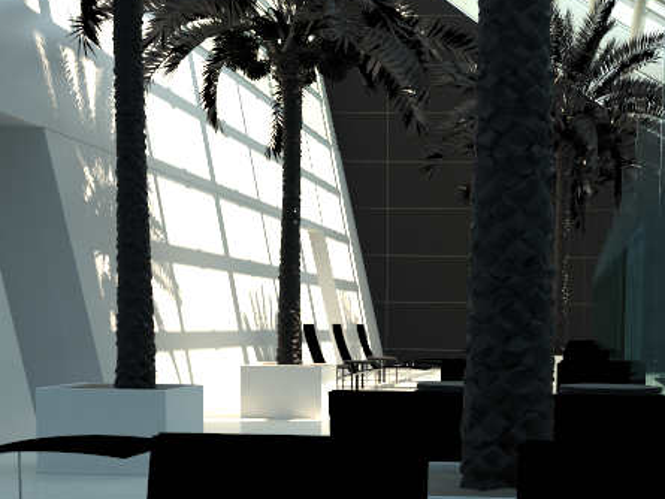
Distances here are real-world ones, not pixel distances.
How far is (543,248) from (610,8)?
1878cm

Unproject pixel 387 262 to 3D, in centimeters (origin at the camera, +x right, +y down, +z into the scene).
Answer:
(148, 35, 3516)

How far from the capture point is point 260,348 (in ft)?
71.9

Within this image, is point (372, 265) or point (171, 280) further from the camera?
point (372, 265)

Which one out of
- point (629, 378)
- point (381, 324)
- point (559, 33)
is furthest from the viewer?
point (381, 324)

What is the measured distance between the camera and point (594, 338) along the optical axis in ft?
94.4

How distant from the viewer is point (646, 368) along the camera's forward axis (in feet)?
30.4

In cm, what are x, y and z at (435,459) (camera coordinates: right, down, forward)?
(44, 90, 557)

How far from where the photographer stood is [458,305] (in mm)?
34749

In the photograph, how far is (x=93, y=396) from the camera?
10015 millimetres

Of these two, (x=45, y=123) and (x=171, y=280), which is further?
(x=171, y=280)

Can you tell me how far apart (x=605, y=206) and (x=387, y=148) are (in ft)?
19.5

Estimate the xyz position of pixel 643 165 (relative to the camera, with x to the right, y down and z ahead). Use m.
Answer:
(2.22, -0.61, 9.35)

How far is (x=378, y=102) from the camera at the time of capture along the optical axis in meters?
35.4

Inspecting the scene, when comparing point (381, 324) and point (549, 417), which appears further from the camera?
point (381, 324)

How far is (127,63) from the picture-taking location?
10.7 meters

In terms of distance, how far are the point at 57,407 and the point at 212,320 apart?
31.0 feet

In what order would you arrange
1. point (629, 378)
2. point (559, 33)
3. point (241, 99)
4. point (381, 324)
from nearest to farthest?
point (629, 378), point (559, 33), point (241, 99), point (381, 324)

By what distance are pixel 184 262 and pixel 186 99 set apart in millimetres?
3364

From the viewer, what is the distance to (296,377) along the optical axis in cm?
1592

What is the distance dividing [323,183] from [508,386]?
27731 millimetres

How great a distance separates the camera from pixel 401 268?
35.1 meters

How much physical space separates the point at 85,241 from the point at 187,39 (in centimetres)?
252
